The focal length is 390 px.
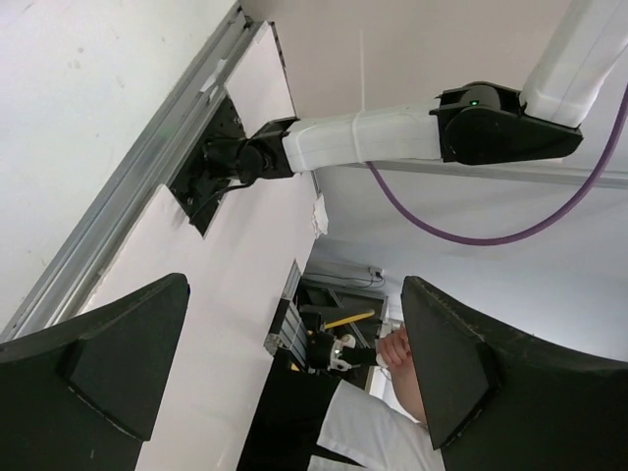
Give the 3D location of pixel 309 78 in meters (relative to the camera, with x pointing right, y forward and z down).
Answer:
(0.006, 0.789, -0.329)

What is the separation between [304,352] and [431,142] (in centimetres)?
83.7

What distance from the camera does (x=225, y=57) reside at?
0.610 m

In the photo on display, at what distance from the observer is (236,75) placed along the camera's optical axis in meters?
0.630

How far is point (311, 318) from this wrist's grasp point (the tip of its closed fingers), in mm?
1035

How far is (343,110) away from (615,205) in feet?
2.268

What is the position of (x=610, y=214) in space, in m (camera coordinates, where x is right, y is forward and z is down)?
(0.751, 0.940, -0.061)

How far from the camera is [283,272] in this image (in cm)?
94.4

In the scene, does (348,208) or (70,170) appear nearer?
(70,170)

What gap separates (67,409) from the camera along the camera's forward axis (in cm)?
7.7

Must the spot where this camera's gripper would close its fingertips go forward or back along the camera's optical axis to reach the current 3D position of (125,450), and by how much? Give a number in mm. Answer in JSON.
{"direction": "back", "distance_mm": 49}

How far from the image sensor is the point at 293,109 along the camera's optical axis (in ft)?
2.838

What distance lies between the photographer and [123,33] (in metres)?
0.416

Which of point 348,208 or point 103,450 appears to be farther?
point 348,208

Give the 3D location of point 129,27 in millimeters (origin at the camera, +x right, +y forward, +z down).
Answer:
(-197, 422, -234)

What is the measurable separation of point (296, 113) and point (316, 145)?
16.64 inches

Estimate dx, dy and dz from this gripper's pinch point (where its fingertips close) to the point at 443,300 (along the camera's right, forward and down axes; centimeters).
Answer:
(4.5, -3.8, 0.1)

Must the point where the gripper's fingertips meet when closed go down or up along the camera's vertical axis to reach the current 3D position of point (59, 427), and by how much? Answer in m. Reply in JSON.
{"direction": "down", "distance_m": 0.020}

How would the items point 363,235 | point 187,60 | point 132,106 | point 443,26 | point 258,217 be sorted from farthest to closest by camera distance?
point 363,235 > point 258,217 > point 443,26 > point 187,60 > point 132,106

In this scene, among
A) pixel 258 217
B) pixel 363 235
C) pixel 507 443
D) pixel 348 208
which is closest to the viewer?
pixel 507 443

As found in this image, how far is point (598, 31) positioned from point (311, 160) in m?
0.310

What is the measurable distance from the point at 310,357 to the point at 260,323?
1.170ft

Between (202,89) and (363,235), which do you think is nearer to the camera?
(202,89)

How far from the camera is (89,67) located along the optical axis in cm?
38.3

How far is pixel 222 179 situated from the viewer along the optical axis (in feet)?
1.987

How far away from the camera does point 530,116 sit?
37.6 centimetres

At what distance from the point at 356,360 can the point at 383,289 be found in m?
1.267
